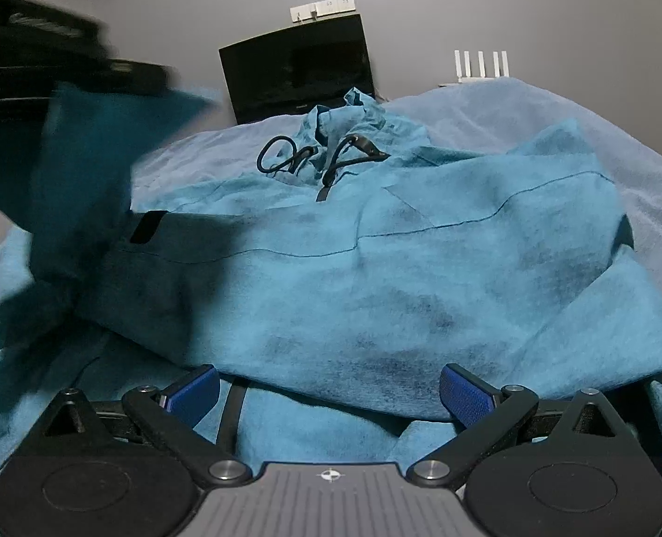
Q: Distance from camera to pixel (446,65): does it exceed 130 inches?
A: No.
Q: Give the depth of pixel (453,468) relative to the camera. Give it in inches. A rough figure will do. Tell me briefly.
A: About 2 inches.
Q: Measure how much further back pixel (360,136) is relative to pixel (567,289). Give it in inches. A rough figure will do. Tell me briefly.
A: by 12 inches
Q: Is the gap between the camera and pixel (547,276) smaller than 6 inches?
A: No.
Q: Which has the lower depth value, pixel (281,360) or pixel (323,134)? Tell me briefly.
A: Pixel (281,360) is closer.
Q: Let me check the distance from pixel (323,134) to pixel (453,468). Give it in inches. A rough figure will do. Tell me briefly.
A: Estimated: 23 inches.
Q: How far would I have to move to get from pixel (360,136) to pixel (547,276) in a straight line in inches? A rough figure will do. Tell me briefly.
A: Around 15 inches, point to point.
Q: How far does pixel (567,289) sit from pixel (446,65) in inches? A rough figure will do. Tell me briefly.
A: I get 77 inches.
